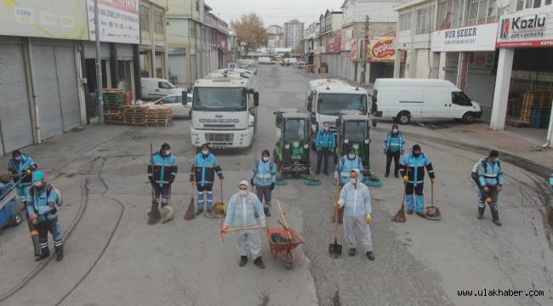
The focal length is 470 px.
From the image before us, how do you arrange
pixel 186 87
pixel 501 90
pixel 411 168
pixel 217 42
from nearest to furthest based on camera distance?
pixel 411 168, pixel 501 90, pixel 186 87, pixel 217 42

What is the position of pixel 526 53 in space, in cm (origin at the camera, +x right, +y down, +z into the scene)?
(1424, -570, 2667)

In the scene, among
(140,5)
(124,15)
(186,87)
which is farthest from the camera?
(186,87)

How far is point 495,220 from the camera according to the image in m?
10.4

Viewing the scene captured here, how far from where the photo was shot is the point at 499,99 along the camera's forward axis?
2183cm

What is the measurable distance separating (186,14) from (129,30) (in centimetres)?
1894

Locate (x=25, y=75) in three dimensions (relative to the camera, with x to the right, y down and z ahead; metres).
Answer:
(-9.48, -2.94, 17.69)

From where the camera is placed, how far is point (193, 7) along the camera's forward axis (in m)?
47.5

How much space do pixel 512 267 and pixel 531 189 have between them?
584cm

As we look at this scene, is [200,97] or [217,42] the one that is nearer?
[200,97]

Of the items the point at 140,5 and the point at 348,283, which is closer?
the point at 348,283

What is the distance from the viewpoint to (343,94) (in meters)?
17.0

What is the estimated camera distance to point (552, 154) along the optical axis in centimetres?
1705

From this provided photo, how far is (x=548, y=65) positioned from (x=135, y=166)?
863 inches

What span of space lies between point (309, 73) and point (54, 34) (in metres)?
60.3

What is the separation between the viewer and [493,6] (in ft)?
78.4

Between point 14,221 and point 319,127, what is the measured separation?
9.88 m

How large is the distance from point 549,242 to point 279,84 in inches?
1710

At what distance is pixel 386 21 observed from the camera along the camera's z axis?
56219 mm

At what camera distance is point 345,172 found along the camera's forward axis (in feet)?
36.0

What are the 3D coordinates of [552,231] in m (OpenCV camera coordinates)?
(5.95, 1.69, 10.07)

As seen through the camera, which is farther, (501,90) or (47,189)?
(501,90)

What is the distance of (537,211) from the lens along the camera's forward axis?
11.4 metres
